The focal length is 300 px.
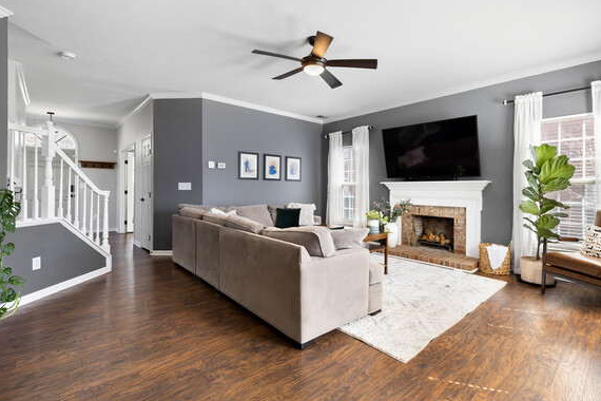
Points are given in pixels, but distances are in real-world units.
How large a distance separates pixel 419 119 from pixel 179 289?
4539 mm

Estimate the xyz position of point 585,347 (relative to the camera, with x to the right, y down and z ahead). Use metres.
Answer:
(2.11, 1.08, 2.18)

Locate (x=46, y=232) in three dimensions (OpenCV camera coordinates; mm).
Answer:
(-2695, 337, 3408)

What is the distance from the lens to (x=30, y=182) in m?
6.86

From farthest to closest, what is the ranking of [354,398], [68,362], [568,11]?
[568,11] > [68,362] > [354,398]

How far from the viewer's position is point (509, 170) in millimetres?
4181

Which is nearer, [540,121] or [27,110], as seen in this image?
[540,121]

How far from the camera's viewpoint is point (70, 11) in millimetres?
2834

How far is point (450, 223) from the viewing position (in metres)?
5.07

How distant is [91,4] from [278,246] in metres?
2.68

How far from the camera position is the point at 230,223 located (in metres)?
3.13

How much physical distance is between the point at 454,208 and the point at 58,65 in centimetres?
604

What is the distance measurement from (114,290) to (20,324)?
86cm

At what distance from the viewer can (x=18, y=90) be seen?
4.39 meters

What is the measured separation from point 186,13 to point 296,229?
7.31ft

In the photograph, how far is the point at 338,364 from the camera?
2037 mm

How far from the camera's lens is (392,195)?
5.56 meters

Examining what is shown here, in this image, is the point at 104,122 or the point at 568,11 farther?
the point at 104,122

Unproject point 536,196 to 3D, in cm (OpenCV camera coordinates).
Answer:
(290, -5, 360)

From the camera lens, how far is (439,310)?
2841 millimetres

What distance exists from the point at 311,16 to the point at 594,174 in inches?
152

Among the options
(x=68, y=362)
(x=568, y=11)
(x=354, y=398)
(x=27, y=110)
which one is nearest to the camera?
(x=354, y=398)

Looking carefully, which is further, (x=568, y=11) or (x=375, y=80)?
(x=375, y=80)
